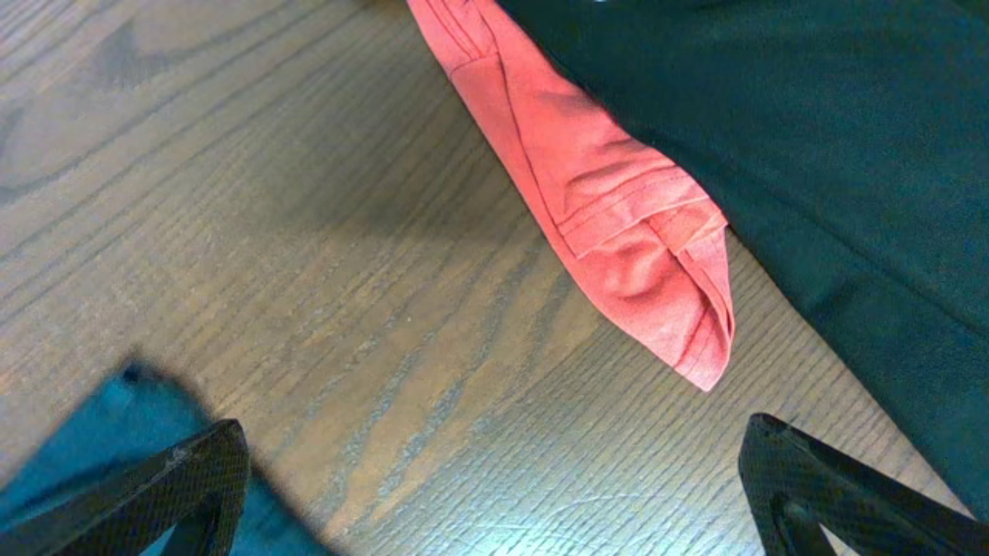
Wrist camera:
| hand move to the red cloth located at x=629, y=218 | right: 5.8 centimetres, then up: 0.5 centimetres, then forward: 13.2 centimetres |
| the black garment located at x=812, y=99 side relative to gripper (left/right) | right |
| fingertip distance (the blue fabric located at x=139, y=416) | 22.4 centimetres |
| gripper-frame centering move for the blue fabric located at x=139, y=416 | left: 16.9 centimetres, then down: 9.0 centimetres |
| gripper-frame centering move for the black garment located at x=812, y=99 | right: 14.6 centimetres, then up: 5.0 centimetres |
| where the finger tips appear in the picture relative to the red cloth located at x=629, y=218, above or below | below |
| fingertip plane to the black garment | 16.9 centimetres |
